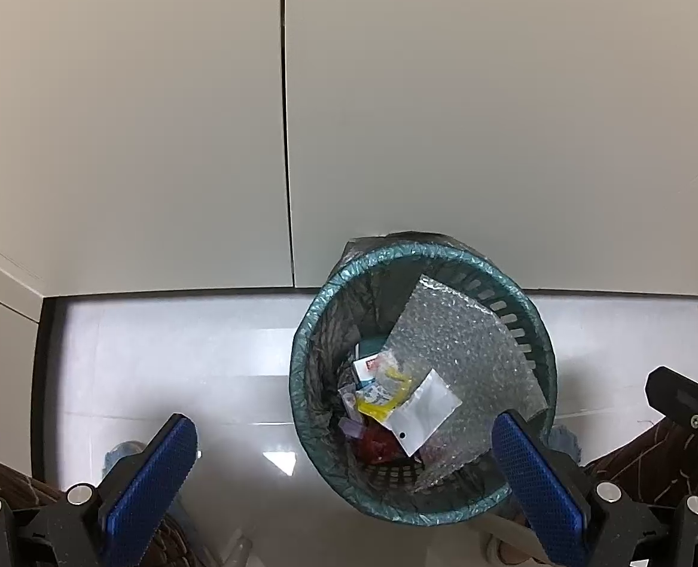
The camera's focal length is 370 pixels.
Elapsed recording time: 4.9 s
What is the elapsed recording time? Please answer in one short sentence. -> The elapsed recording time is 4.9 s.
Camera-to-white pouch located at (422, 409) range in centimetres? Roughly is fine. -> Around 42 centimetres.
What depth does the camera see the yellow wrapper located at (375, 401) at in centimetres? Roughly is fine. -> Around 48 centimetres.
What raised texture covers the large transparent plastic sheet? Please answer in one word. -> Bubbles
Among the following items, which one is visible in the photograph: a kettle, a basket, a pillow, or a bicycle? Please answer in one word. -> Basket
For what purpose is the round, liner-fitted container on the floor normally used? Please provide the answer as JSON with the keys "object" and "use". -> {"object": "waste bin", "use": "holding rubbish until it is disposed of"}
